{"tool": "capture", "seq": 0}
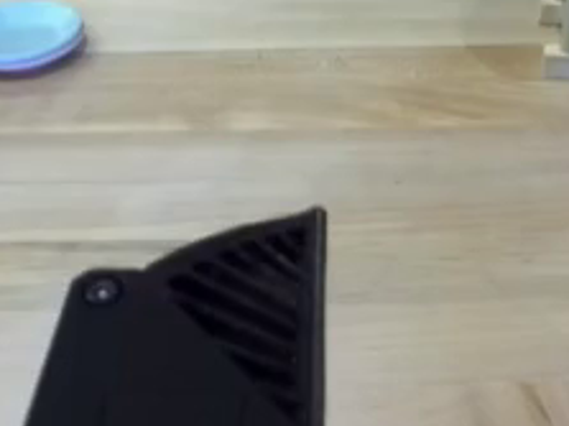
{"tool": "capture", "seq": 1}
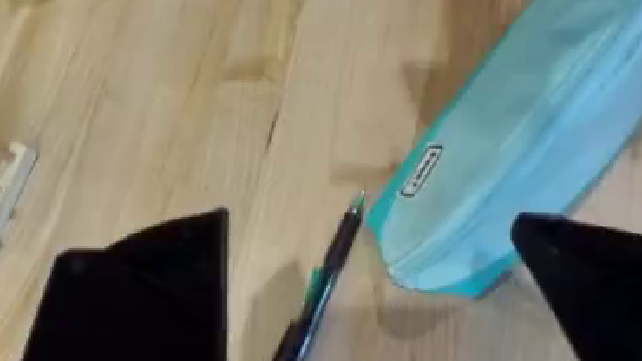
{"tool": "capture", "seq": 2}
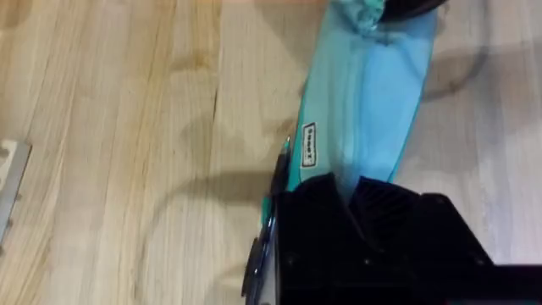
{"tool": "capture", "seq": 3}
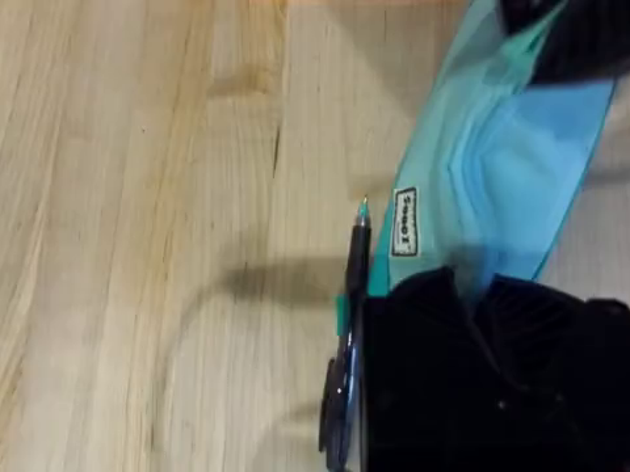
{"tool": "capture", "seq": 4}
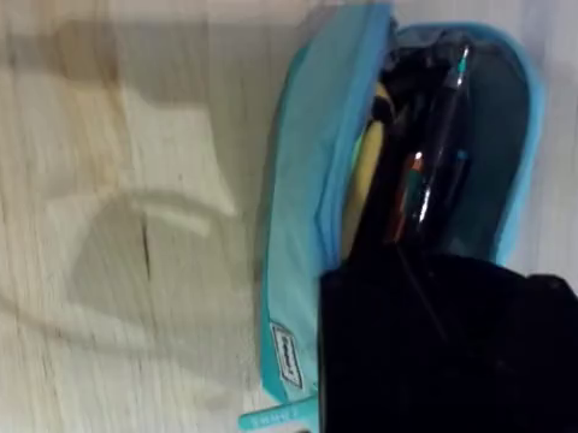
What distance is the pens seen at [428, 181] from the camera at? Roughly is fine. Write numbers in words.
Two hundred sixteen millimetres.

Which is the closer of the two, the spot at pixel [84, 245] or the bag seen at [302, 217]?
The bag seen at [302, 217].

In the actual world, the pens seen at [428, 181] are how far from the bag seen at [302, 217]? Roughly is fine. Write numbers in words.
Seventy-one millimetres.

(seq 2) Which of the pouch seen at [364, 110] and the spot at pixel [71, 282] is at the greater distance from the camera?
The spot at pixel [71, 282].

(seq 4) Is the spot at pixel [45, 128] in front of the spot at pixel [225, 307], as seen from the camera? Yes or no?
Yes.

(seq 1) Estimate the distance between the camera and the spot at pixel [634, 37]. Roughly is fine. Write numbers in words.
Three hundred seventeen millimetres.

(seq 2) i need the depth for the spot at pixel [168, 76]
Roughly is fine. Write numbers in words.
Two hundred ninety-two millimetres.

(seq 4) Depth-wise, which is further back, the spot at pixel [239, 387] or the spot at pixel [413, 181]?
The spot at pixel [239, 387].

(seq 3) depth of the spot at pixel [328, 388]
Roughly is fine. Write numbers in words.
Two hundred fifty-five millimetres.

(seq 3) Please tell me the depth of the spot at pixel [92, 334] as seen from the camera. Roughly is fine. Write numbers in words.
Two hundred eighty-three millimetres.

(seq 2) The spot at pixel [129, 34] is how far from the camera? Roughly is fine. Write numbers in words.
Three hundred three millimetres.

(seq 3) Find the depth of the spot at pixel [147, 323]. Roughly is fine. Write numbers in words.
Two hundred seventy-nine millimetres.

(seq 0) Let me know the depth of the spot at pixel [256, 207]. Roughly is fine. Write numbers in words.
Four hundred sixty-seven millimetres.

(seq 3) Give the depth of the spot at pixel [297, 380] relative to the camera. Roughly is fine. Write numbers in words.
Two hundred sixty millimetres.

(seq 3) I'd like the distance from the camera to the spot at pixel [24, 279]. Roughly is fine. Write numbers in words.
Two hundred ninety-five millimetres.

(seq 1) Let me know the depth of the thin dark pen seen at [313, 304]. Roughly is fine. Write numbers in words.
Three hundred eighty-two millimetres.

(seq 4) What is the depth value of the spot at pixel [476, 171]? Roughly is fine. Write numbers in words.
Two hundred eleven millimetres.

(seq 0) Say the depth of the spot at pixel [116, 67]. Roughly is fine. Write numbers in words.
Five hundred eighty millimetres.

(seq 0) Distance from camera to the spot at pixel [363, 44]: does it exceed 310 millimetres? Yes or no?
Yes.

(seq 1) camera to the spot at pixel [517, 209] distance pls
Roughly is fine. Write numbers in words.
Three hundred thirty-seven millimetres.

